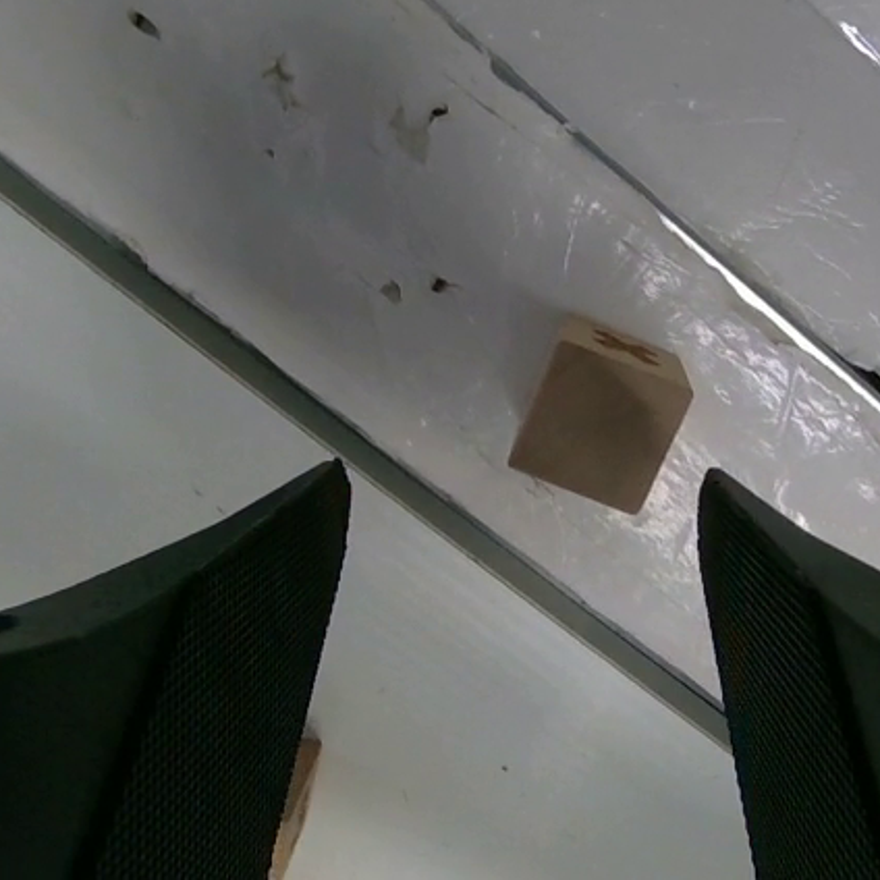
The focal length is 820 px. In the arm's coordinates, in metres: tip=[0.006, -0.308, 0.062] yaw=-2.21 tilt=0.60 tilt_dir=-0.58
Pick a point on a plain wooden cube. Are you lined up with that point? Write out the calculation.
Plain wooden cube: at (602, 424)
Where the gripper would land if it went straight down: (528, 443)
Error right in the picture ≈ 0.015 m
Error up in the picture ≈ 0.005 m
Picture right, in the arm's axes = (cos(yaw), sin(yaw)) = (cos(-2.21), sin(-2.21)) = (-0.597, -0.803)
Picture up, in the arm's axes = (-sin(yaw), cos(yaw)) = (0.803, -0.597)
Move = error right × picture right + error up × picture up = 0.015 × (-0.597, -0.803) + 0.005 × (0.803, -0.597) = (-0.005, -0.015) m
Target = tip + move = (0.006, -0.308) + (-0.005, -0.015) = (0.001, -0.323) m
Distance to move = √((-0.005)² + (-0.015)²) = 0.016 m
Lined up (within 0.02 m)? 0.016 < 0.02, so yes
